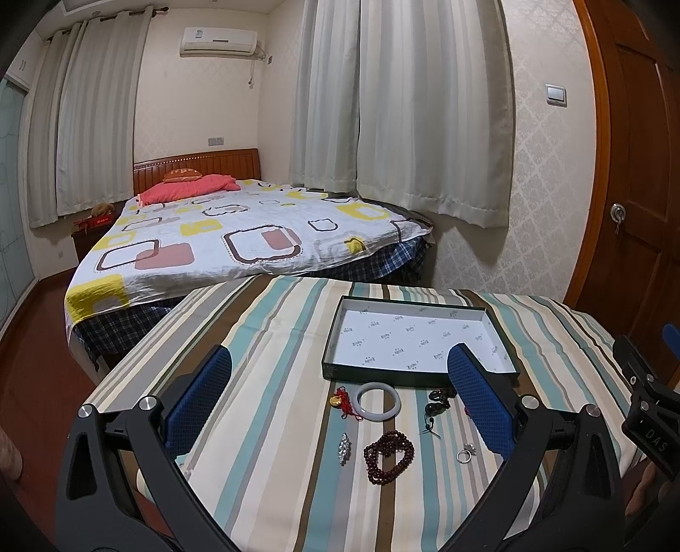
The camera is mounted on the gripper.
[INFO] depth reading for the silver brooch at pixel (343, 447): 11 in.
[INFO] depth reading for the dark pendant at pixel (437, 403): 13 in.
[INFO] the striped cloth at pixel (272, 331) or the bed at pixel (238, 237) in front: The striped cloth.
[INFO] the spot at pixel (243, 73) to the spot at pixel (497, 283) depth separation: 43 in.
[INFO] range to the spot at pixel (181, 190): 71 in.
